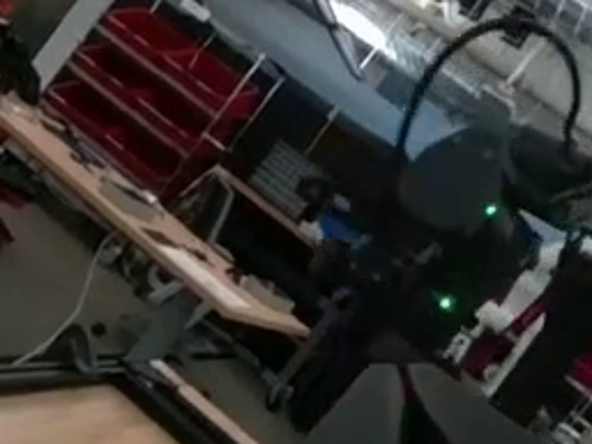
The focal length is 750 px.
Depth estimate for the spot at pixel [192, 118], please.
501 cm
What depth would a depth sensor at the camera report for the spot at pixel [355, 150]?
488 cm
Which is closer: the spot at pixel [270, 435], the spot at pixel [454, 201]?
The spot at pixel [454, 201]
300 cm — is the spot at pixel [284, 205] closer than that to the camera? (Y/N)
N
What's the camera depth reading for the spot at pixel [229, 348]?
481 cm
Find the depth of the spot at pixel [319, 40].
505 cm
